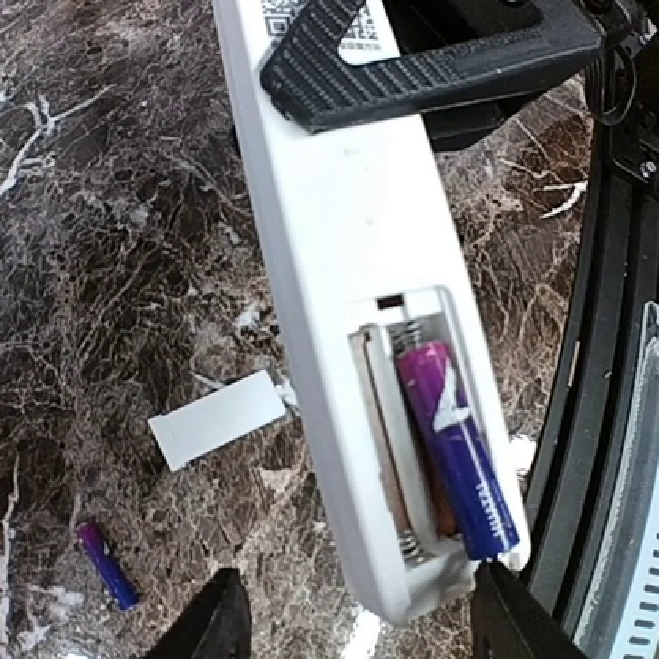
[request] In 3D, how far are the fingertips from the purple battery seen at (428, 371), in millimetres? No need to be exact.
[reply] 44 mm.
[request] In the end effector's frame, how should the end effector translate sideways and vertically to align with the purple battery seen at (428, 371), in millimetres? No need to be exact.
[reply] Right 11 mm; up 37 mm.
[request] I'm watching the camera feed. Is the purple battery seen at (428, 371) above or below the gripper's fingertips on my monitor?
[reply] Above.
